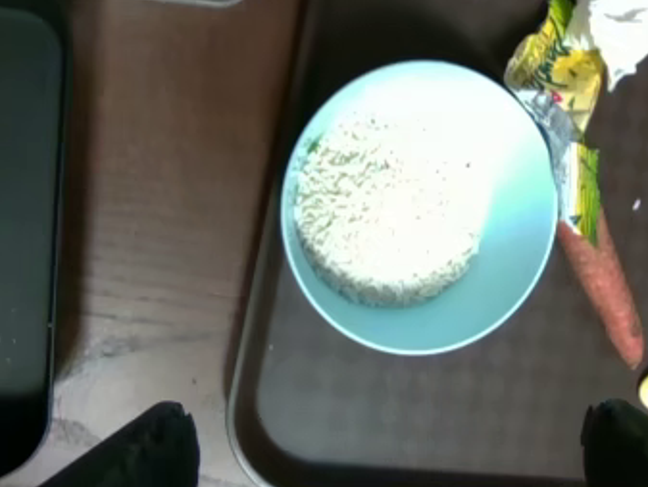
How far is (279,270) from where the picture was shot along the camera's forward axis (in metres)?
0.29

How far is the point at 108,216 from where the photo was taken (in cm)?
27.4

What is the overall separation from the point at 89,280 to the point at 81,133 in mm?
62

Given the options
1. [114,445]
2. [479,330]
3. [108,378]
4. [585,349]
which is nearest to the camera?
[114,445]

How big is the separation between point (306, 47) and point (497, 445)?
22.2cm

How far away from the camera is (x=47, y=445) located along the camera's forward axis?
0.28 meters

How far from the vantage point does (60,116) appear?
264 millimetres

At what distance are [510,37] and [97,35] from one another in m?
0.19

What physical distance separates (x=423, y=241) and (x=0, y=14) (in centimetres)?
19.8

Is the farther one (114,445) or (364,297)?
(364,297)

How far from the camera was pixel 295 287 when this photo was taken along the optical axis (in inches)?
11.44

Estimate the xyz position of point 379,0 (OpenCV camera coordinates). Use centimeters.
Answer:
(2.6, -11.2, 28.2)

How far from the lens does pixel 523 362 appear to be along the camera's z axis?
0.32 metres

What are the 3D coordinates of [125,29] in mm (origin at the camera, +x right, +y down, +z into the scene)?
(-82, -89, 265)

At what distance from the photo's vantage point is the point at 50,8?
254 millimetres

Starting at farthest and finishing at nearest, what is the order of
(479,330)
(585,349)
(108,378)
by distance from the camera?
(585,349)
(108,378)
(479,330)

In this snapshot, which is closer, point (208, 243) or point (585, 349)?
point (208, 243)

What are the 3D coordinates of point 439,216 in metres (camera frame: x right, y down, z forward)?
(0.054, -0.013, 0.288)

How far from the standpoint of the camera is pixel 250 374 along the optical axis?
29.3cm

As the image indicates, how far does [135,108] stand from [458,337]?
0.17 metres

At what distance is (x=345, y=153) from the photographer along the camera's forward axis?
0.28 metres

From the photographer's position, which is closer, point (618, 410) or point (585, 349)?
point (618, 410)

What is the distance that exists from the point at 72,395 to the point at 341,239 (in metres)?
0.13
